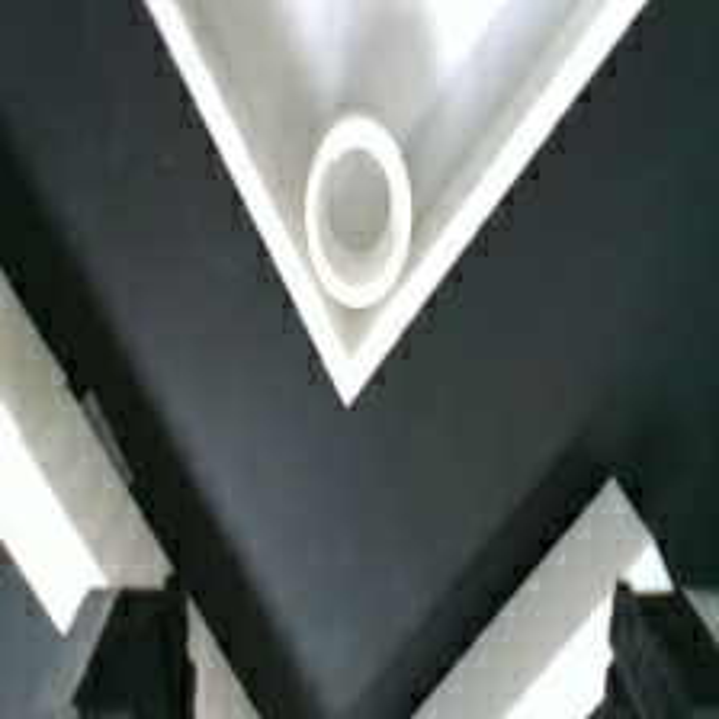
From the look of it, the surface at (120, 345) is 18.9 centimeters from the camera.
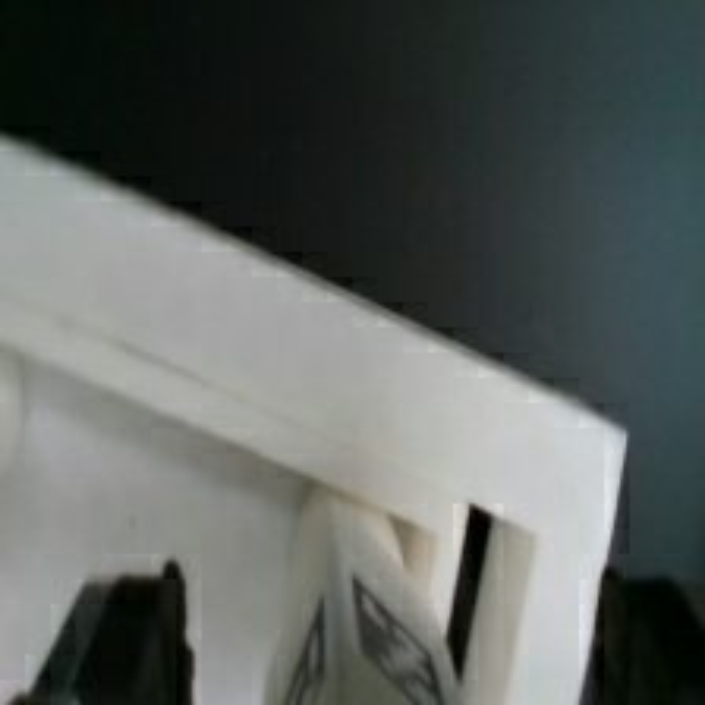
From the look of it, the surface at (407, 162) is 14.8 centimeters from the camera.
